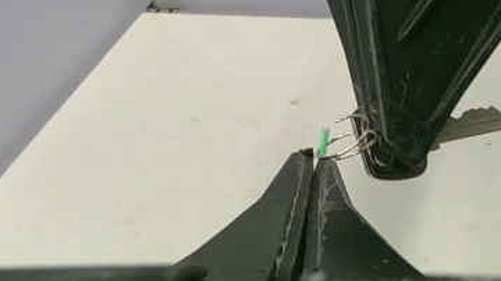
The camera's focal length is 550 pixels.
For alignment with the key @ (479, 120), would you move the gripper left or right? Right.
